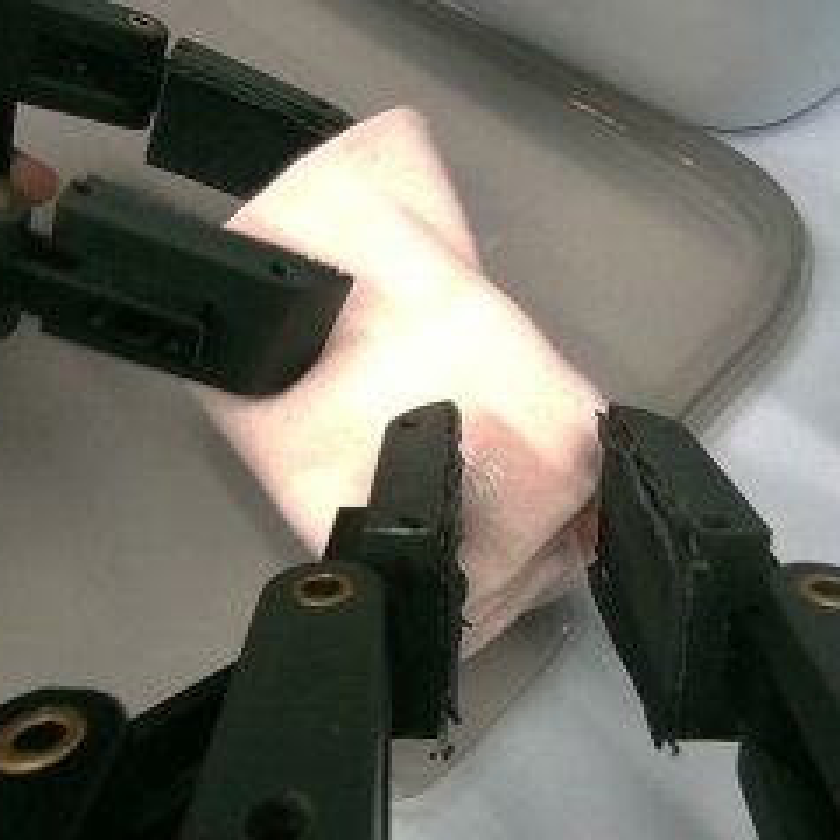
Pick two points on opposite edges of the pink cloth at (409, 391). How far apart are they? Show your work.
Actual size ≈ 4.4 cm
Edge pixels: (262, 485), (528, 316)
Apparent size = √((528 - 262)² + (485 - 316)²) = 315 px
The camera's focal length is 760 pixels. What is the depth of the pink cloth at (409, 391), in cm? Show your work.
Depth = focal length · actual size / apparent size = 760 · 4.4 / 315 = 10.6 cm
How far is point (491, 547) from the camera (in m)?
0.093
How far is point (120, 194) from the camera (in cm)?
8.7
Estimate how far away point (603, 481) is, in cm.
9.3
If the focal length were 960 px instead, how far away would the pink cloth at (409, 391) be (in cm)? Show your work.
Depth = focal length · actual size / apparent size = 960 · 4.4 / 315 = 13.4 cm
